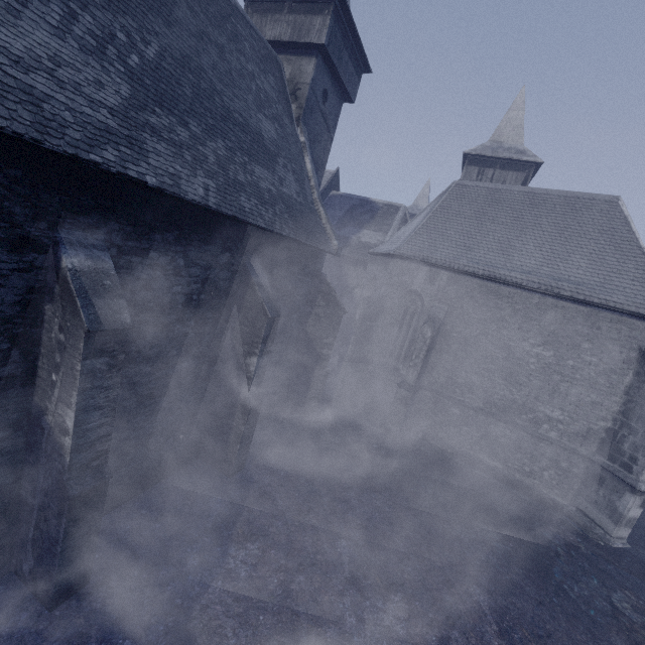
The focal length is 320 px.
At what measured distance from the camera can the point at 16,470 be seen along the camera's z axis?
16.7 ft

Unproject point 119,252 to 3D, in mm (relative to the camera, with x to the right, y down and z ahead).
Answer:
(-3417, -1178, 5426)

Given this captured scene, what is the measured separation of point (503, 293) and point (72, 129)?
1370cm

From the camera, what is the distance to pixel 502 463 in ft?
42.2

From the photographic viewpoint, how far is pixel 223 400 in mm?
9000

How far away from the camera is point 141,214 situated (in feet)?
18.2

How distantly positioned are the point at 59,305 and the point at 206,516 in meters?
5.85

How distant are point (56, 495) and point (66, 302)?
294cm

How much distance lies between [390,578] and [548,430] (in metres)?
8.58

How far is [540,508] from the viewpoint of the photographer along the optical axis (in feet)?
39.0

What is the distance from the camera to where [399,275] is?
15.2 m

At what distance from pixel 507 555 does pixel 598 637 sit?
2139 mm

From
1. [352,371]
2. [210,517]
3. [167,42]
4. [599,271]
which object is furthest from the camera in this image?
[352,371]

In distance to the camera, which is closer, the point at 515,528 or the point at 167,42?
the point at 167,42

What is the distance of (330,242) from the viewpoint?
12.2 m

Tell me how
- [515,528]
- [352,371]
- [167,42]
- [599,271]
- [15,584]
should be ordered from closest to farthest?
[15,584]
[167,42]
[515,528]
[599,271]
[352,371]

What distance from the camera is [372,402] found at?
1584 cm

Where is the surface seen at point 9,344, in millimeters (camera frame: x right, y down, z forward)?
(-4340, 301, 4473)

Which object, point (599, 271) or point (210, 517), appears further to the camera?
point (599, 271)

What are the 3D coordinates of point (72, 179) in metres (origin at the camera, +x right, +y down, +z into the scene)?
(-3.49, -1.99, 4.50)

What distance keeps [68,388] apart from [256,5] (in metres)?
15.2

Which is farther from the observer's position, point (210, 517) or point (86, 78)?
point (210, 517)

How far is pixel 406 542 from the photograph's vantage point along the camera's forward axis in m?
8.60
